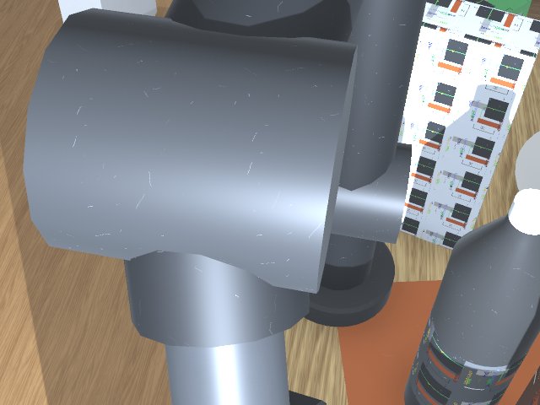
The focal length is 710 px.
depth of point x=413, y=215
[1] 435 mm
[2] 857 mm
[2] 857 mm
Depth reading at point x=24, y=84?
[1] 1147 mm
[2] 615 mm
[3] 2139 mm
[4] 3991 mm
[3] 2139 mm
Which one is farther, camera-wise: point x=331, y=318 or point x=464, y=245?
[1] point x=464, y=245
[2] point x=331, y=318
[2] point x=331, y=318
